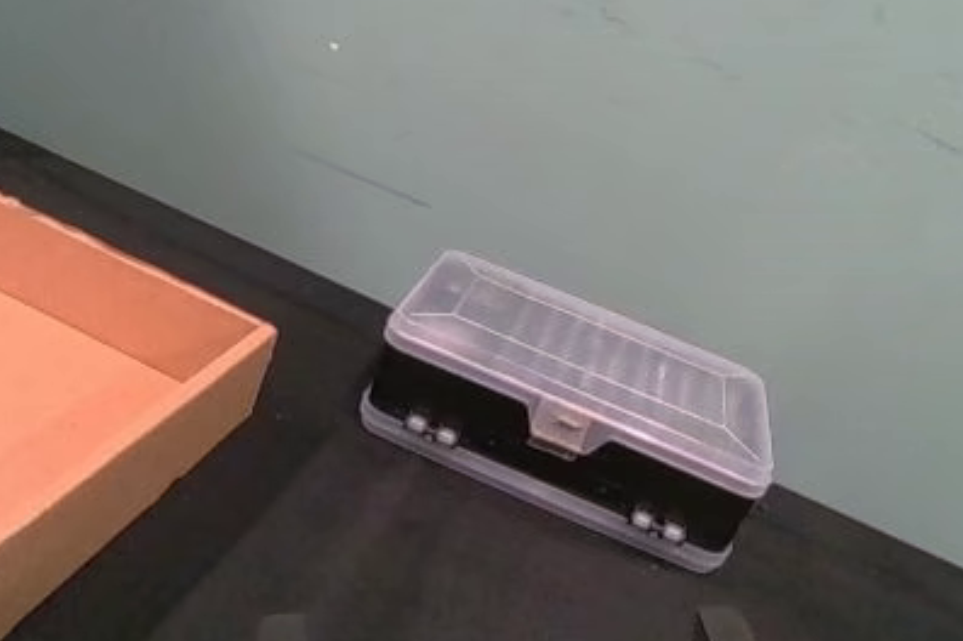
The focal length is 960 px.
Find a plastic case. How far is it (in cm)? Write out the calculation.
Position in the image: (559, 401)
Endpoints: (387, 331), (766, 488)
Size in pixels = sqrt((766 - 387)^2 + (488 - 331)^2) = 410 px
Physical size: about 14.9 cm
Depth = focal length * physical size / size in pixels = 960 * 14.9 / 410 = 34.9 cm
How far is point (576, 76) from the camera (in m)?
0.670
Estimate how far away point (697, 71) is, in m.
0.641
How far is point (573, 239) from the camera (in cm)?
71.4
